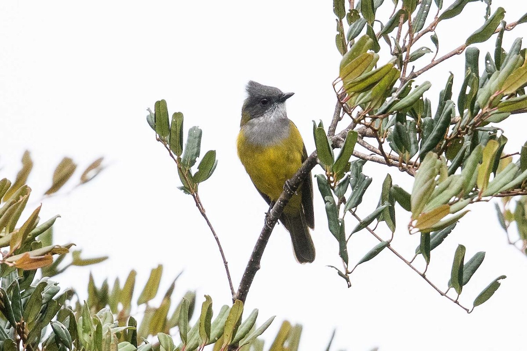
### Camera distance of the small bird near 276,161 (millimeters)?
631

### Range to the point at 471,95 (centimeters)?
34.0

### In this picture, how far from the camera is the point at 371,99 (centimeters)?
35.6

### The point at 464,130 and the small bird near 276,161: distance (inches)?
11.7

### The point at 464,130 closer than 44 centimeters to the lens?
yes

